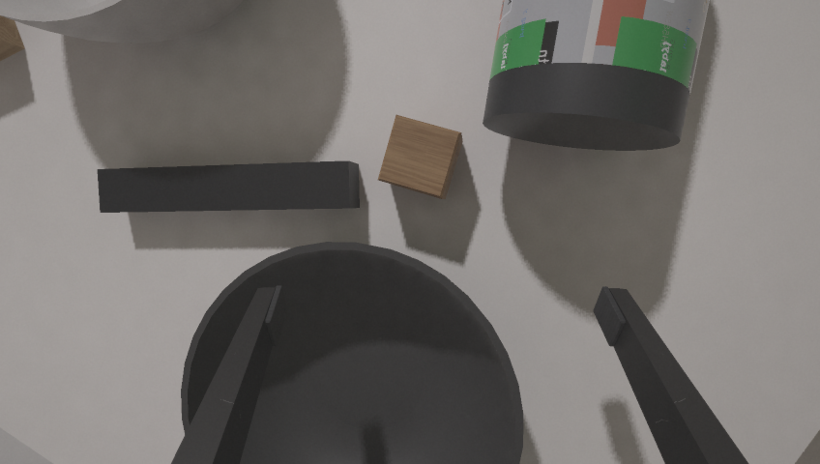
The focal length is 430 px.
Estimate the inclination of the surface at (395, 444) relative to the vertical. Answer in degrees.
84
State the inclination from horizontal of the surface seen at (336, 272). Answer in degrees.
46
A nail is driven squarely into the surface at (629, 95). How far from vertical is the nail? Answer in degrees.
11
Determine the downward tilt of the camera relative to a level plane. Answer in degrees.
81
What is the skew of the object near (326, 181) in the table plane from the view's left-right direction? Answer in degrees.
1
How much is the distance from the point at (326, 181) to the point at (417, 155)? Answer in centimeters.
4
